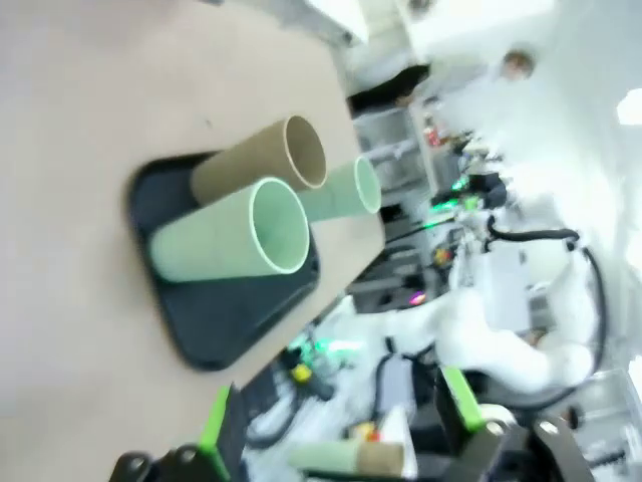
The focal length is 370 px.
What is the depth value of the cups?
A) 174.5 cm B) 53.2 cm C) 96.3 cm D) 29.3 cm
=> D)
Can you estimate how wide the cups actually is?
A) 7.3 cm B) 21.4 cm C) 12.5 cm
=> A)
